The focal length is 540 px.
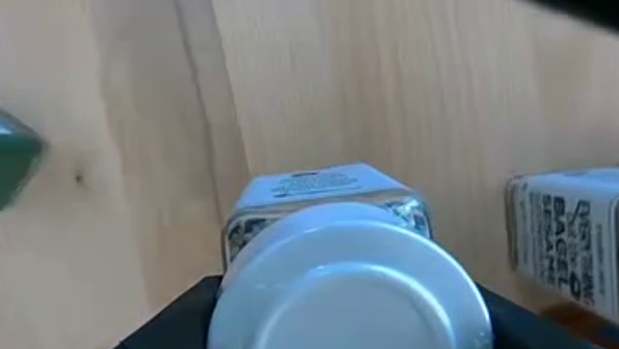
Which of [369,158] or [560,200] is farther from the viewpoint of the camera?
[369,158]

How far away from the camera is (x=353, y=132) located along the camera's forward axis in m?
0.225

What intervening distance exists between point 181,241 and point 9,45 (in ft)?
0.413

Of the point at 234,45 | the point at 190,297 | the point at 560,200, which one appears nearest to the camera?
the point at 190,297

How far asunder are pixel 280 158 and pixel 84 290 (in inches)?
5.03

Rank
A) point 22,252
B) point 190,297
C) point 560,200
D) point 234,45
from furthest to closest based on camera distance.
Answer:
point 22,252
point 234,45
point 560,200
point 190,297

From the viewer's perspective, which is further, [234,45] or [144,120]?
[144,120]

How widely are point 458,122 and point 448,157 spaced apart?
0.049 ft

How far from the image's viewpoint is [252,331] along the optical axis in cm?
7.9

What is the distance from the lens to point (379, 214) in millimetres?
88

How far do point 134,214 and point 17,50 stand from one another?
0.318ft

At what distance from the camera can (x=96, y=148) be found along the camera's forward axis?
0.260 metres

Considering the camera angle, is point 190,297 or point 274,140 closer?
point 190,297

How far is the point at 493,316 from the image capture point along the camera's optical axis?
0.278 ft

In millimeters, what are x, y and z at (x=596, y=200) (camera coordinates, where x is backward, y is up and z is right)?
(-168, -8, 88)

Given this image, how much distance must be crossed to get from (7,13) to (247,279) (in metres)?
0.238

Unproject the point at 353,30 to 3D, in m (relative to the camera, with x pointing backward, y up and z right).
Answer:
(-0.223, 0.058, 0.018)

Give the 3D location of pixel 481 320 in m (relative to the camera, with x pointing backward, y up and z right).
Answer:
(-0.082, -0.022, 0.026)

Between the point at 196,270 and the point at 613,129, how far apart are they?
0.659ft

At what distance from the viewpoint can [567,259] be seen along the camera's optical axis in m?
0.185

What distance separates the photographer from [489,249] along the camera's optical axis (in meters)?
0.232

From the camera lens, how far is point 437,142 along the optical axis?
22.8 cm

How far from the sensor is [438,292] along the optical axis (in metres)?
0.081
